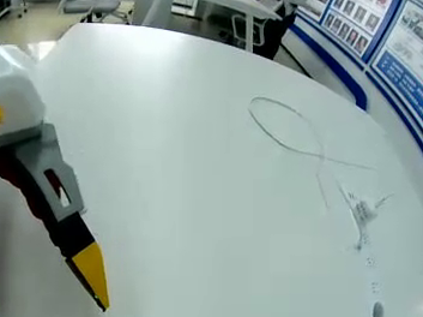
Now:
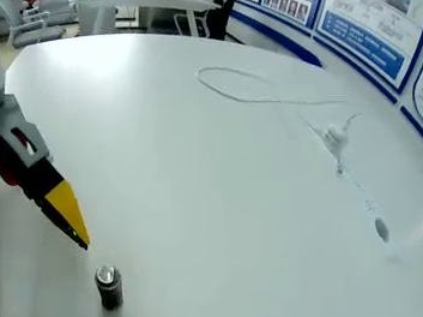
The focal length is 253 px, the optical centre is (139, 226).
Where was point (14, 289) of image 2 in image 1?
[28, 314]
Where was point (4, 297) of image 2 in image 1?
out of view
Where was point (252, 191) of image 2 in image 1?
[269, 259]
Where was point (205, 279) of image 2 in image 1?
out of view
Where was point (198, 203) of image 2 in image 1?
[215, 264]
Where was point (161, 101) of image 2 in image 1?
[205, 132]
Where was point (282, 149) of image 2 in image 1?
[310, 214]
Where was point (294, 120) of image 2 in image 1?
[330, 179]
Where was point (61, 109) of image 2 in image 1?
[101, 118]
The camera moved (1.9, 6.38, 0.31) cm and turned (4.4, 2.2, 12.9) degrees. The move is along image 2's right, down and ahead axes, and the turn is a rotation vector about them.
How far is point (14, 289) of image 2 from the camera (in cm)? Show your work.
In image 1: (28, 314)
Lens distortion: too large to triangulate
Estimated depth ≈ 19.1 cm
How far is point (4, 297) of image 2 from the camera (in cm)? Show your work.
In image 1: out of view, so can't triangulate
Estimated depth ≈ 18.6 cm
